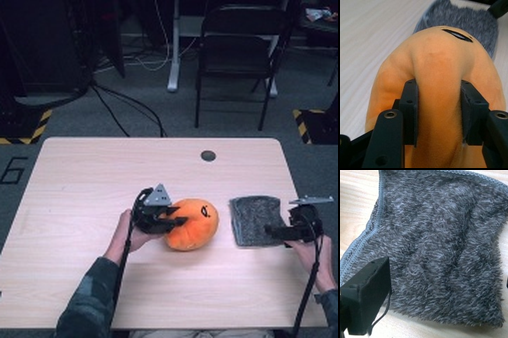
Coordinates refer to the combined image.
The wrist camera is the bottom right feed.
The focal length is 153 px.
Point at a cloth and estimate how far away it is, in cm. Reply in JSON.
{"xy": [435, 251], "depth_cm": 12.6}
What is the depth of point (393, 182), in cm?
15.5
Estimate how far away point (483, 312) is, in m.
0.111
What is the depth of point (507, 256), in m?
0.145
